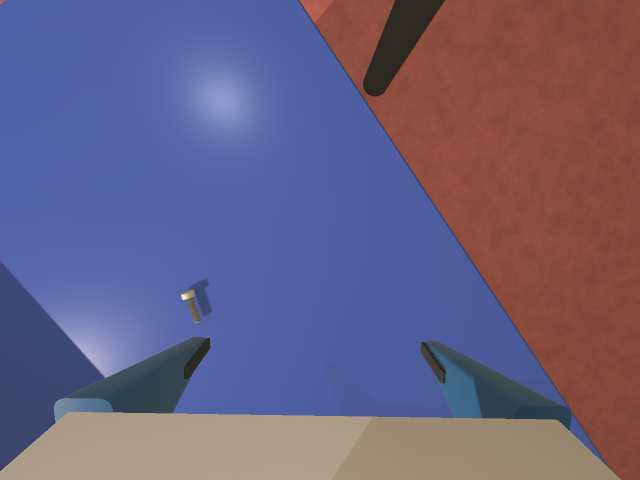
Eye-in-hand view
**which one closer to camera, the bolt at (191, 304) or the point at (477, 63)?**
The bolt at (191, 304) is in front.

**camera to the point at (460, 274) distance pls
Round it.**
Close to 28 centimeters.

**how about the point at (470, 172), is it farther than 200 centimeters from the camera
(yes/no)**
no

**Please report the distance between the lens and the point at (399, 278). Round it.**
Around 28 centimeters.

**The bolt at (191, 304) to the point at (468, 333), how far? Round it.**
Close to 25 centimeters.

